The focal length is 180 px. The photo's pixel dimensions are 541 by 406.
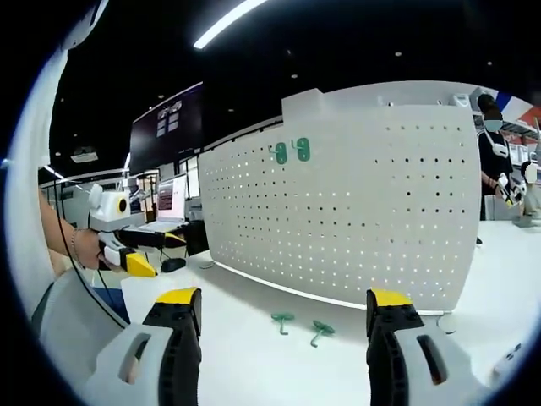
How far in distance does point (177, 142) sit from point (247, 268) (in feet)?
2.08

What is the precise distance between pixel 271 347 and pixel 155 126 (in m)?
1.04

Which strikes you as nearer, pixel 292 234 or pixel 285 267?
pixel 292 234

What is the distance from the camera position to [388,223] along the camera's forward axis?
0.824 ft

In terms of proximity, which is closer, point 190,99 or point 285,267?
point 285,267

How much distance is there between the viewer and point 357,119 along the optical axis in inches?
9.85

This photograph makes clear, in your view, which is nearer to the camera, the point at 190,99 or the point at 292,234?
the point at 292,234

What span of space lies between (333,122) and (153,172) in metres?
4.85

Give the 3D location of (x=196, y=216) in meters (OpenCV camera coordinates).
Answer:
(-1.602, 0.181, 3.121)

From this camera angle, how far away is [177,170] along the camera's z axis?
84.5 centimetres

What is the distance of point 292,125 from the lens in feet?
1.06

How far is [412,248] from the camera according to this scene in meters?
0.23

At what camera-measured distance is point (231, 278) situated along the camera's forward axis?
0.47 metres

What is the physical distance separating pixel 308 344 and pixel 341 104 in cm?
302.1

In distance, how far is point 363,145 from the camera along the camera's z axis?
25.6cm

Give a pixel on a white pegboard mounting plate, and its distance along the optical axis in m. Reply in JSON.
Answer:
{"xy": [355, 194], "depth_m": 0.279}

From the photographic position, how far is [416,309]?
22.5cm

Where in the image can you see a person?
[492, 144]

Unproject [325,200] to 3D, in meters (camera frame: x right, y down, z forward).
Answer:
(0.078, -0.012, 0.313)
